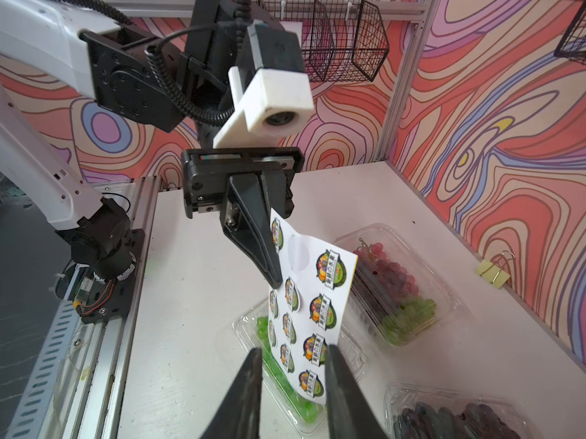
**Question:** Tell me by how much point <384, 288> is farther from the camera than the sticker sheet at pixel <313, 304>. No need to be exact. Answer in a sentence.
**Answer:** Compared with the sticker sheet at pixel <313, 304>, point <384, 288> is farther from the lens by 27 cm.

**Question:** Could you estimate how far point <542, 299> is from the camera? No need to be exact. Answer in a sentence.
**Answer:** Point <542, 299> is at a depth of 48 cm.

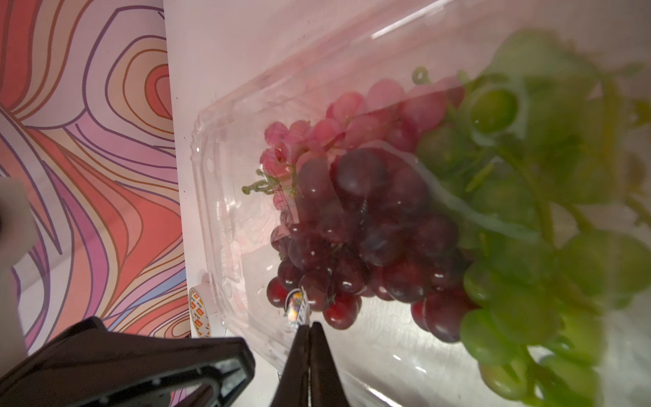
**Question:** Tell me by how much point <216, 92> is farther from the camera than point <513, 290>. No need to be exact. Answer in a sentence.
**Answer:** Compared with point <513, 290>, point <216, 92> is farther from the lens by 21 cm.

**Question:** Could you estimate how far point <166, 212> is from the camera? No need to be exact. Answer in a sentence.
**Answer:** Point <166, 212> is at a depth of 49 cm.

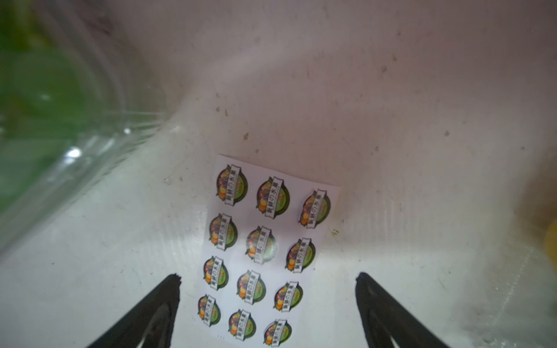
**Question:** Tell me by how much the sticker sheet at pixel <265, 238> is farther from the camera than point <333, 42>. No need to be exact. Answer in a sentence.
**Answer:** Compared with point <333, 42>, the sticker sheet at pixel <265, 238> is farther from the lens by 3 cm.

**Question:** Could you estimate how far point <463, 283> is from the camera? No need to be exact. Answer in a sentence.
**Answer:** Point <463, 283> is at a depth of 12 cm.

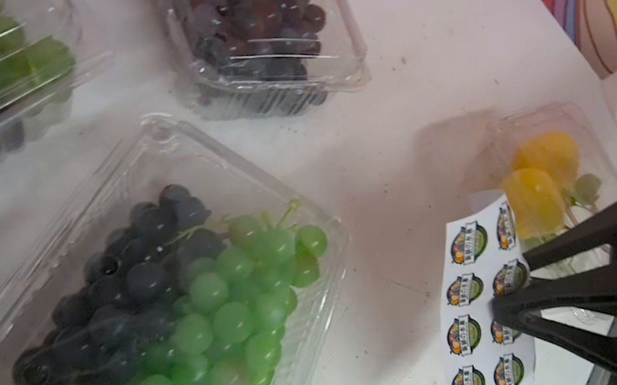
**Question:** Tell me by how much point <444, 35> is farther from the camera than point <439, 170>. No need to be exact. Answer in a sentence.
**Answer:** Compared with point <439, 170>, point <444, 35> is farther from the lens by 9 cm.

**Question:** Could you estimate how far the green box at pixel <161, 327> is from the camera? No need to be exact. Answer in a sentence.
**Answer:** The green box at pixel <161, 327> is at a depth of 22 cm.

